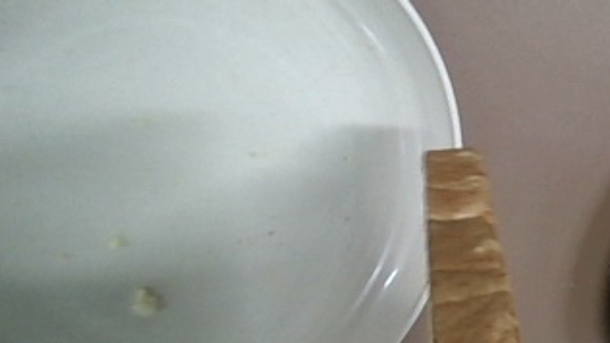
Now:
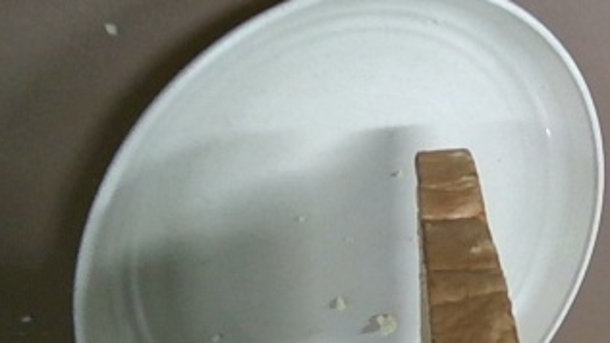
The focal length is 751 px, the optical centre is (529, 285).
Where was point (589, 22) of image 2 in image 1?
[453, 55]
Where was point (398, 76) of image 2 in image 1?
[231, 90]
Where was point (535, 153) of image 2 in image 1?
[393, 183]
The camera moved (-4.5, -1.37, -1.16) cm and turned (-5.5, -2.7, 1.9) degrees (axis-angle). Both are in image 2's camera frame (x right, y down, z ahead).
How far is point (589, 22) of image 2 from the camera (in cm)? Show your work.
In image 1: (453, 55)
Lens distortion: small
Corrected for the turn = (453, 55) rotated by (5.5, 2.7, -1.9) degrees = (478, -23)
Disparity in x = 478 − 589 = -111 px
Pixels from centre = 478 − 529 = -51 px
Depth = (focal length × move right − pixels from centre × move ahead) / disparity = (751 × (-4.5) − (-51) × (-1.16)) / (-111) = (-3379.5 − 59.16) / (-111) = -3438.66 / (-111) = 31.0 cm
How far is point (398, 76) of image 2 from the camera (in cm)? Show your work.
In image 1: (231, 90)
Lens distortion: small
Corrected for the turn = (231, 90) rotated by (5.5, 2.7, -1.9) degrees = (256, 25)
Disparity in x = 256 − 398 = -142 px
Pixels from centre = 256 − 529 = -273 px
Depth = (focal length × move right − pixels from centre × move ahead) / disparity = (751 × (-4.5) − (-273) × (-1.16)) / (-142) = (-3379.5 − 316.68) / (-142) = -3696.18 / (-142) = 26.0 cm
